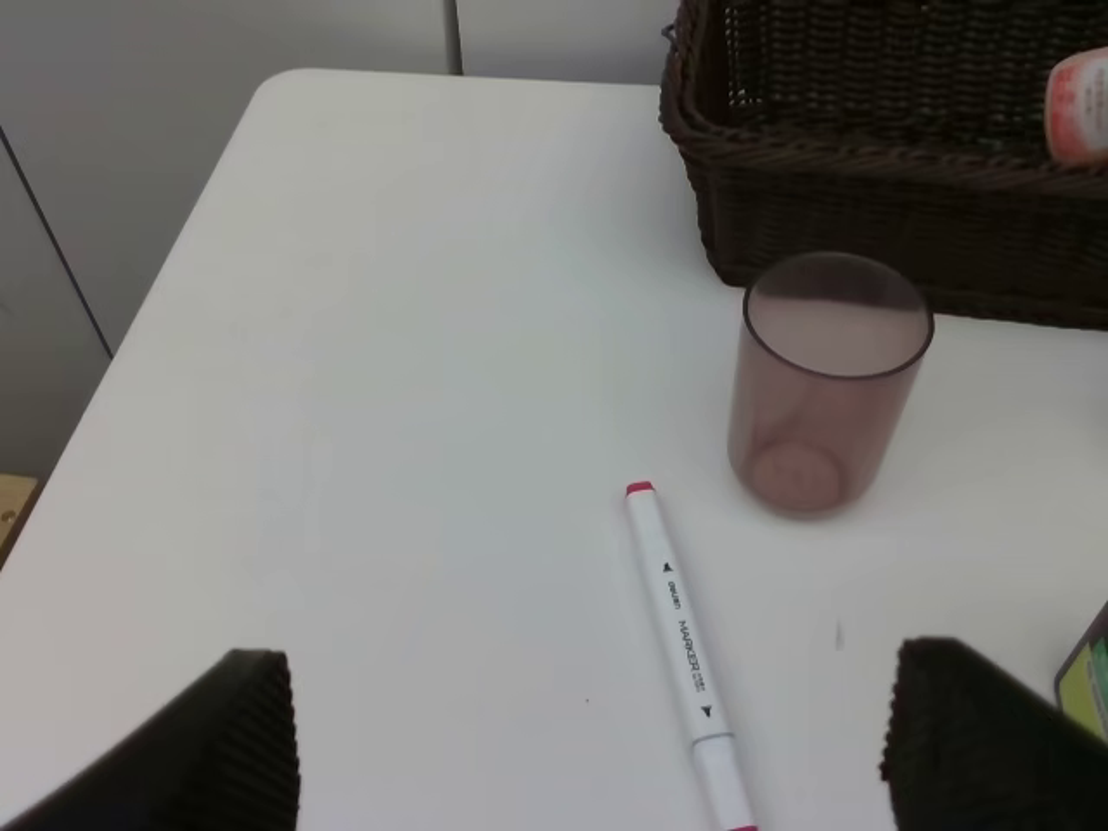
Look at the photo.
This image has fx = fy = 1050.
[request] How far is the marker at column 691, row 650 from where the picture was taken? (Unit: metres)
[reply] The depth is 0.358 m.
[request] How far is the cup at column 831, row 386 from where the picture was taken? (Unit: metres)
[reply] The depth is 0.343 m.
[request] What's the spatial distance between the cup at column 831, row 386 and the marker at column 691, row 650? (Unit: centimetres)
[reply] That's roughly 10.0 cm.
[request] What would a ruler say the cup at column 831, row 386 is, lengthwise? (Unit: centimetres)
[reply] I'd guess 10.0 cm.
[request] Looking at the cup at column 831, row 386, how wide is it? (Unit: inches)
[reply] Around 2.4 in across.
